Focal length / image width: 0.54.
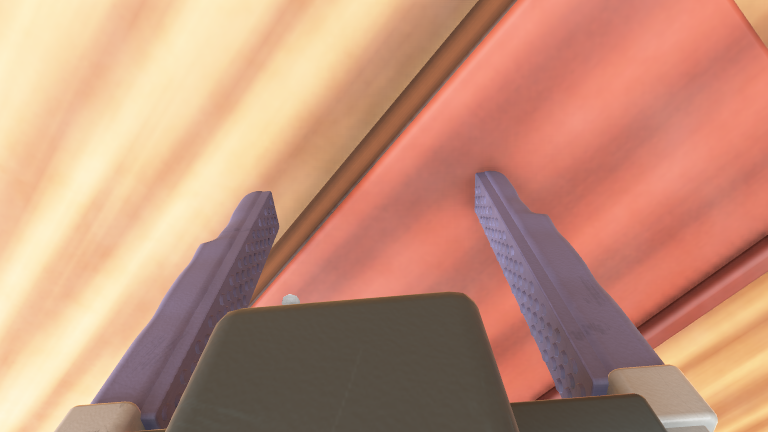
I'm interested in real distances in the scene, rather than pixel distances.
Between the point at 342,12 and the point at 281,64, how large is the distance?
0.037m

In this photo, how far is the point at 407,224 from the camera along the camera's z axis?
0.569ft

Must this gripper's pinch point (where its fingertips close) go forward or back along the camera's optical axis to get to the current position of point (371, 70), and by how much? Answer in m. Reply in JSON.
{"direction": "forward", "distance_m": 0.032}

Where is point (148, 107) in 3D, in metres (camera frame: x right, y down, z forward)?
(-0.114, -0.053, 0.205)

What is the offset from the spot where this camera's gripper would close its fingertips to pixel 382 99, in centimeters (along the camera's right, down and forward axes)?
(0.3, -5.1, 3.9)

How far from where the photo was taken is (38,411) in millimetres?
301

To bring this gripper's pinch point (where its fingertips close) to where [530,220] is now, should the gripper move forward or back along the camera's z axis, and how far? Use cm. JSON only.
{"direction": "back", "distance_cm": 4.3}

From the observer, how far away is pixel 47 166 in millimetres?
217

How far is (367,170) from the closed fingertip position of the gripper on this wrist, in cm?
1.3

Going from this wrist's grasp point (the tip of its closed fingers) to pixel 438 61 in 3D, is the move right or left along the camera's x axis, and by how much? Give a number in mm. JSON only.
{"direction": "right", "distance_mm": 27}

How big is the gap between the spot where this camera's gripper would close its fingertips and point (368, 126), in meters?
0.059

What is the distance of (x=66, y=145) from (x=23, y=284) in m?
0.100

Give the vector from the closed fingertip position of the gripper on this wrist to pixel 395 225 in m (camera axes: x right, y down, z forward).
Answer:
(0.008, 0.010, 0.005)

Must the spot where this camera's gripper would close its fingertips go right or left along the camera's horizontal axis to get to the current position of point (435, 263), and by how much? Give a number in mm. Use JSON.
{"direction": "right", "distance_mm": 26}

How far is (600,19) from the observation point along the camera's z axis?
0.140 m

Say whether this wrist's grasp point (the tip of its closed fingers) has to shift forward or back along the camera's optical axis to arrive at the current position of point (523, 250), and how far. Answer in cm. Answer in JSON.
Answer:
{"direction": "back", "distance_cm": 5.5}

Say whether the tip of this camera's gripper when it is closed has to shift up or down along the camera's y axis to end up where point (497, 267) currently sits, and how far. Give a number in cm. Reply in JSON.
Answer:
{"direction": "down", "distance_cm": 2.9}

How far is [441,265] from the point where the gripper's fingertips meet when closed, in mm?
43

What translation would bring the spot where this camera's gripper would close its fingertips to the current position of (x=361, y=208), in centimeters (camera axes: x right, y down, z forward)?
(-0.5, 0.3, 0.1)

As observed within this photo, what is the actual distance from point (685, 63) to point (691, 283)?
0.333ft
